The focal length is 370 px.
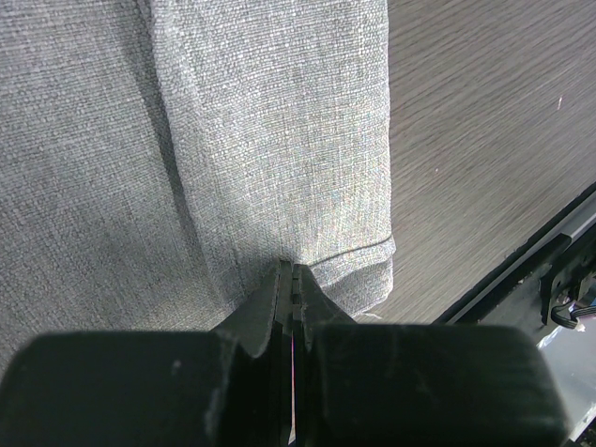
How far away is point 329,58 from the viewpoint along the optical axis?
0.128 meters

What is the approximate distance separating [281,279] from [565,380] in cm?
55.4

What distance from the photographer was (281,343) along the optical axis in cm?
6.9

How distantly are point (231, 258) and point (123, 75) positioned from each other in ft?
0.221

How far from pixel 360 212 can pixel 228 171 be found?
6.2 cm

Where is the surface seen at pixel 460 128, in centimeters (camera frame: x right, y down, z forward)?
(8.2, -4.8, 18.6)

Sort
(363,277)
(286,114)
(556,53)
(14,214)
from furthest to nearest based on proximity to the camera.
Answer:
(556,53) → (363,277) → (286,114) → (14,214)

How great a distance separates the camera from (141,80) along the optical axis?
10.2cm

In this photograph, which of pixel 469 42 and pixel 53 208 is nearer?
pixel 53 208

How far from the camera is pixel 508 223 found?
0.249m

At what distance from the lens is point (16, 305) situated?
0.107 m

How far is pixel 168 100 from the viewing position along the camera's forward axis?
0.105 m

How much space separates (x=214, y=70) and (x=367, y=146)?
66 mm

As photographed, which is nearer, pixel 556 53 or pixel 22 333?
pixel 22 333

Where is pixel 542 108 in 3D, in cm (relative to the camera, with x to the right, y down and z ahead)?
(14.7, -6.9, 22.0)

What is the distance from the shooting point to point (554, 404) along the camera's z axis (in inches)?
1.19

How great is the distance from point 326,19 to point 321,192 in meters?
0.060

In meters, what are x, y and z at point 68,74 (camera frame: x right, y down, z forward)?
(-0.059, -0.038, 0.094)

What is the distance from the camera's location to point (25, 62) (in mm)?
89

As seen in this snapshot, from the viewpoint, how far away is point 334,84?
132mm

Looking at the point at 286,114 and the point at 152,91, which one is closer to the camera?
the point at 152,91

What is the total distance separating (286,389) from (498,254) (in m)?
0.228

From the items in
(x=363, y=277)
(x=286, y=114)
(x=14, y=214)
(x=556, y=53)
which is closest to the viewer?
(x=14, y=214)
